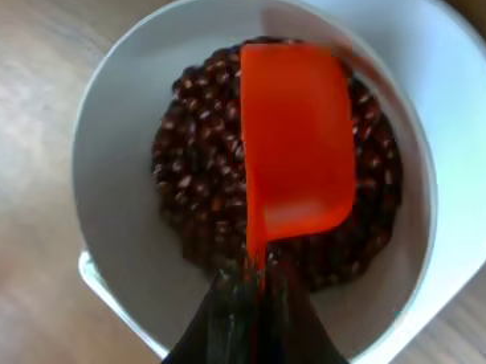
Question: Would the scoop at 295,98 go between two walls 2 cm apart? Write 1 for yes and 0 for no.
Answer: 0

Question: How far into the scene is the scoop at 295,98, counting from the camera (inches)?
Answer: I'd estimate 4.8 in.

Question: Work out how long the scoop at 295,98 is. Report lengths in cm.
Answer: My estimate is 5.6 cm.

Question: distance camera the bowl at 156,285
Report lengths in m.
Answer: Depth: 0.157 m.

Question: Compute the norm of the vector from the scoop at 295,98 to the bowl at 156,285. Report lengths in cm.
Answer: 8.9 cm or so.

